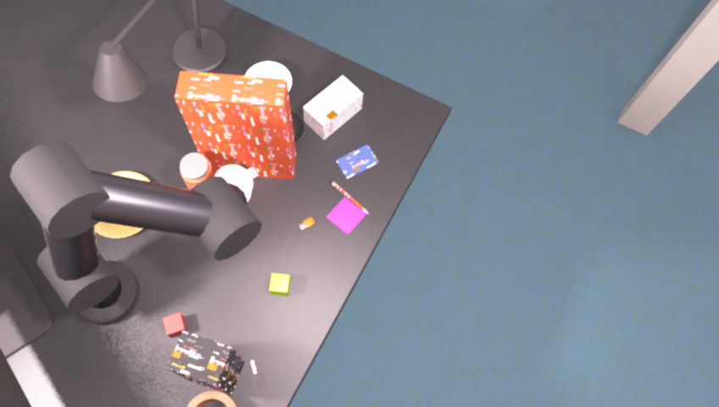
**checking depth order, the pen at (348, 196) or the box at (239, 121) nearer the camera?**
The box.

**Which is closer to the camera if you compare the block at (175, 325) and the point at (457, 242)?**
The block at (175, 325).

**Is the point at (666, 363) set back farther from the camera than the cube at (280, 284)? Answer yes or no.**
Yes.

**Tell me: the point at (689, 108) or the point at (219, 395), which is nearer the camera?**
The point at (219, 395).

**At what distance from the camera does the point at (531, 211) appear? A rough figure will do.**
7 ft.

